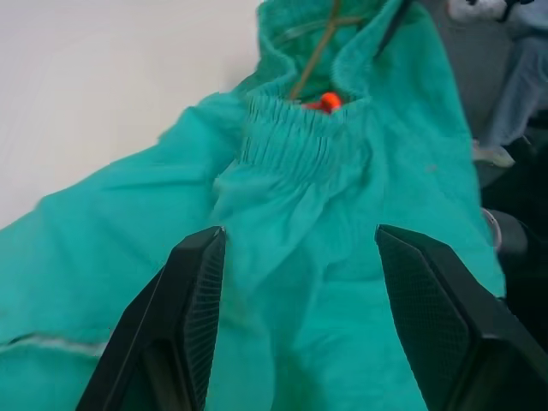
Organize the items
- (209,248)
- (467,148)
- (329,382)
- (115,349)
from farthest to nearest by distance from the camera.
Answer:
(467,148) > (329,382) > (209,248) > (115,349)

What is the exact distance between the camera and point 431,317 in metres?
0.072

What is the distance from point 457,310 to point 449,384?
15 mm

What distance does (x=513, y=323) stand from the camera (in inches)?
2.36

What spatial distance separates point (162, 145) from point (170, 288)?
0.126 metres

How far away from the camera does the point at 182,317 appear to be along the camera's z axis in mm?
64

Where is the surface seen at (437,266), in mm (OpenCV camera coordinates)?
(35, 12, 72)

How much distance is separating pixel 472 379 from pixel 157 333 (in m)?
0.058

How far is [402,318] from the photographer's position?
0.283 ft

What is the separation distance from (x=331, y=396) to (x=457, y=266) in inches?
3.02

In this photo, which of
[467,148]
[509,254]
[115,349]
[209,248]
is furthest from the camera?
[509,254]

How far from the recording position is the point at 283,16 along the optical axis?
18.1cm

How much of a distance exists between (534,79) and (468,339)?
1249 mm

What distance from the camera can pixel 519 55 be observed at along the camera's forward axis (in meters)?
0.990

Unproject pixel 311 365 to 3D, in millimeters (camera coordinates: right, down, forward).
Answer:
(13, 58, 125)

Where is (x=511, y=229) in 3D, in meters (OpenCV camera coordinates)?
(0.258, 0.022, 0.365)

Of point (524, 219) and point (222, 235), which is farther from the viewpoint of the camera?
point (524, 219)

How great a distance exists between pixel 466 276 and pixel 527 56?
1.239m

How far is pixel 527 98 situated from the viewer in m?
1.001

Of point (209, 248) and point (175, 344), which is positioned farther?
point (209, 248)

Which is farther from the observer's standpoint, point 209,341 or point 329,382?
point 329,382

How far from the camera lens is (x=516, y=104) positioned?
1014 mm

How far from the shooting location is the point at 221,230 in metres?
0.098
